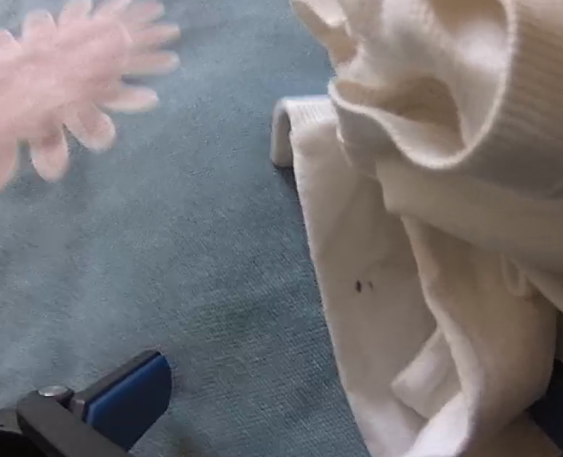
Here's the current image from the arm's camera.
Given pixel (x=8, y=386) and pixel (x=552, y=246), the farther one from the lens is pixel (x=8, y=386).
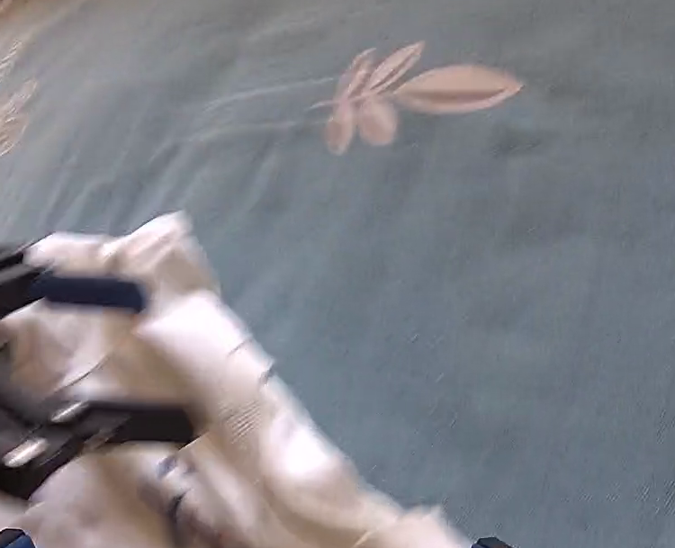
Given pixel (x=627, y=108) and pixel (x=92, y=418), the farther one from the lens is pixel (x=627, y=108).
